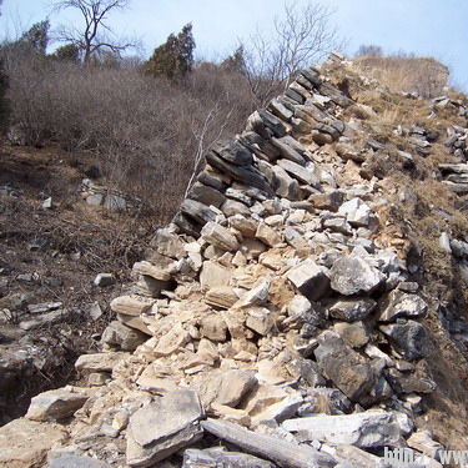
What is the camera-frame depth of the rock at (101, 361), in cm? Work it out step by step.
Opposite edges: (77, 358), (125, 358)
Actual span across the view: about 32.5 cm
Span in pixels = 125 - 77 = 48 px
Focal length: about 590 px
Distance = focal length * actual span / span in pixels = 590 * 32.5 / 48 = 399.5 cm
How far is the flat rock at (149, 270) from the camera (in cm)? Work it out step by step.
Opposite edges: (133, 264), (171, 277)
Actual span across the view: about 37.7 cm
Span in pixels = sqrt((171 - 133)^2 + (277 - 264)^2) = 40 px
Distance = focal length * actual span / span in pixels = 590 * 37.7 / 40 = 556.1 cm
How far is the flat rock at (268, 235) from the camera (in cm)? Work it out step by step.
Opposite edges: (257, 226), (280, 243)
Actual span across the view: about 27.1 cm
Span in pixels = sqrt((280 - 257)^2 + (243 - 226)^2) = 29 px
Distance = focal length * actual span / span in pixels = 590 * 27.1 / 29 = 551.3 cm
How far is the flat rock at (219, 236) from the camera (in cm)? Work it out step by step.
Opposite edges: (202, 227), (239, 247)
Actual span across the view: about 42.8 cm
Span in pixels = sqrt((239 - 202)^2 + (247 - 227)^2) = 42 px
Distance = focal length * actual span / span in pixels = 590 * 42.8 / 42 = 601.2 cm
